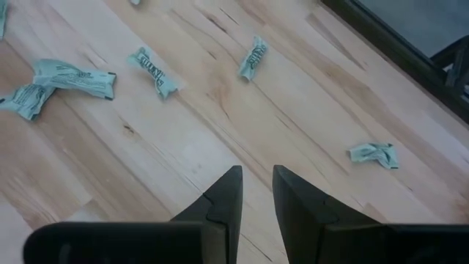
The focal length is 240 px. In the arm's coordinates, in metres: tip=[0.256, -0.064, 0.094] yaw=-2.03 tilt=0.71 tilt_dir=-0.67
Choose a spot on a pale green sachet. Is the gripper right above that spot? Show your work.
Pale green sachet: pixel (57, 74)
Going straight down, the gripper lands at: (225, 194)
Error right in the picture: about -0.153 m
Error up in the picture: about 0.100 m
Picture right, in the arm's axes = (cos(yaw), sin(yaw)) = (cos(-2.03), sin(-2.03)) = (-0.443, -0.896)
Picture up, in the arm's axes = (-sin(yaw), cos(yaw)) = (0.896, -0.443)
Move = error right * picture right + error up * picture up = -0.153 * (-0.443, -0.896) + 0.100 * (0.896, -0.443) = (0.157, 0.093) m
Target = tip + move = (0.256, -0.064) + (0.157, 0.093) = (0.413, 0.029) m
Length of the move = sqrt(0.157^2 + 0.093^2) = 0.182 m
Lined up (within 0.02 m)? 0.182 >= 0.02, so no
